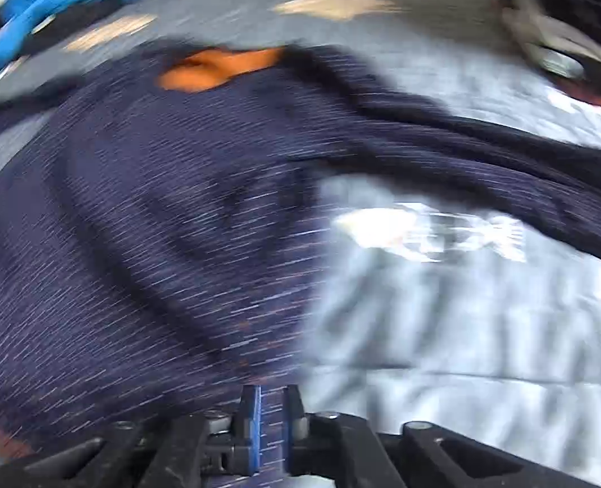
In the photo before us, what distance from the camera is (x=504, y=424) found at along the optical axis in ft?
0.589

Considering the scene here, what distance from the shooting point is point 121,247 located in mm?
282

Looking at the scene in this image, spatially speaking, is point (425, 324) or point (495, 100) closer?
point (425, 324)

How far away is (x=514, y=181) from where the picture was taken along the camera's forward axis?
0.926 ft

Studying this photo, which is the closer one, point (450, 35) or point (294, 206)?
point (294, 206)

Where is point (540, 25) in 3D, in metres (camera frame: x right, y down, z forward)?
(0.344, -0.323, 0.472)

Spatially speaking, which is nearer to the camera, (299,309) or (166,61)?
(299,309)

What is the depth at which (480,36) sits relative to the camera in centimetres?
56.2

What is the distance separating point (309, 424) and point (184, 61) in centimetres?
55.1

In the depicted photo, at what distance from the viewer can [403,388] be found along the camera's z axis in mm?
203

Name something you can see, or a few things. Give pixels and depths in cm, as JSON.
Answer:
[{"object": "navy sweater", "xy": [140, 230], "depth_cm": 29.1}]

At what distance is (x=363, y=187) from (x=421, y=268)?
0.294ft

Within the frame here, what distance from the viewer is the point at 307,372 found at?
0.220m

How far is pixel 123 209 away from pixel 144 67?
11.34 inches

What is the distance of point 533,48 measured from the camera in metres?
0.480

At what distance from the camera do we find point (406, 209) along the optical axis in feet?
0.990

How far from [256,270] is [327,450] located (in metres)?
0.171

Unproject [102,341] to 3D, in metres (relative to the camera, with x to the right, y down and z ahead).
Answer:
(-0.118, 0.056, 0.227)
